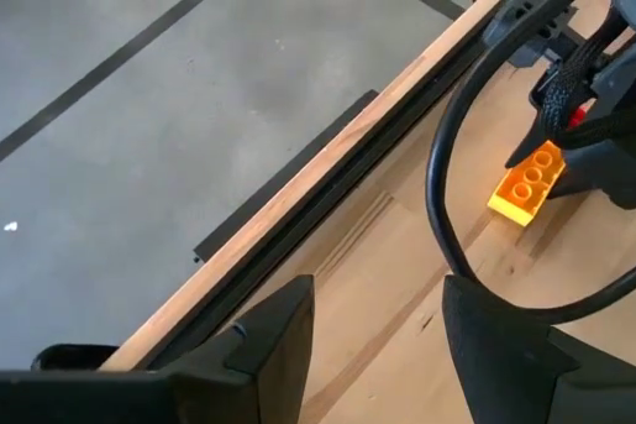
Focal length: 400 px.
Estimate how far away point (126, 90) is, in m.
1.45
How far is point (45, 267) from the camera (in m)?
1.24
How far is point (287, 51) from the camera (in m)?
1.47
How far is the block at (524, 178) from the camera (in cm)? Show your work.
True size ≈ 3.2 cm
Edges: (510, 169), (548, 193)
Size in pixels = sqrt((548 - 510)^2 + (193 - 169)^2) = 45 px
Distance = focal length * true size / size in pixels = 400 * 3.2 / 45 = 28.4 cm
